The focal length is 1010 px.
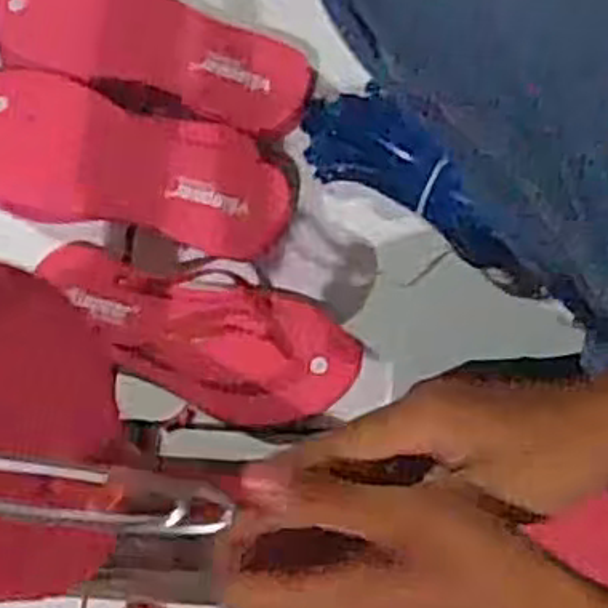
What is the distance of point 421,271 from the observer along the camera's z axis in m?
0.749

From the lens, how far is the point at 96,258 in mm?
770

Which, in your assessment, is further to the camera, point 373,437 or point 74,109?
point 74,109

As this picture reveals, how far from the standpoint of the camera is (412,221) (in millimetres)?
759

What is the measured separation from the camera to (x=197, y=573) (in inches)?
15.00

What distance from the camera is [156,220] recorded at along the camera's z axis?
729mm

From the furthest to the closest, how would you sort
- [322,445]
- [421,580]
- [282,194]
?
1. [282,194]
2. [322,445]
3. [421,580]

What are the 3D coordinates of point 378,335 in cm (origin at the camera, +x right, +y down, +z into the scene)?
(5.5, 2.3, 73.6)

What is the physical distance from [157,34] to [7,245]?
21.2cm

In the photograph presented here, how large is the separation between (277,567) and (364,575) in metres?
0.032

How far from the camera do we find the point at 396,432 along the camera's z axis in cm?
42.0

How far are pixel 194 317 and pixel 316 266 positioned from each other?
0.100m

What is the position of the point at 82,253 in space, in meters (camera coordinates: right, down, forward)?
(-0.166, -0.038, 0.775)

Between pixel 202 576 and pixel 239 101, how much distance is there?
44.1 cm

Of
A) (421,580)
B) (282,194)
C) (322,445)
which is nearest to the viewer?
(421,580)

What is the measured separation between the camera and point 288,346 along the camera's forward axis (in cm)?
71.5

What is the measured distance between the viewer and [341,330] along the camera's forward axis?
0.735 metres

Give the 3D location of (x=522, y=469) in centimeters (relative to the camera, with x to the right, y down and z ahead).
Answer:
(9.0, 6.8, 41.1)

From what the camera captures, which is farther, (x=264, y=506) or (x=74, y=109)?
(x=74, y=109)

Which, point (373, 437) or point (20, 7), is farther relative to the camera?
point (20, 7)

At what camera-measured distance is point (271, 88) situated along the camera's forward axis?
2.443 feet

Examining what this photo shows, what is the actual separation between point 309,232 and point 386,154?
8.5 cm

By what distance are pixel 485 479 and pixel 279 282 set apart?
368mm
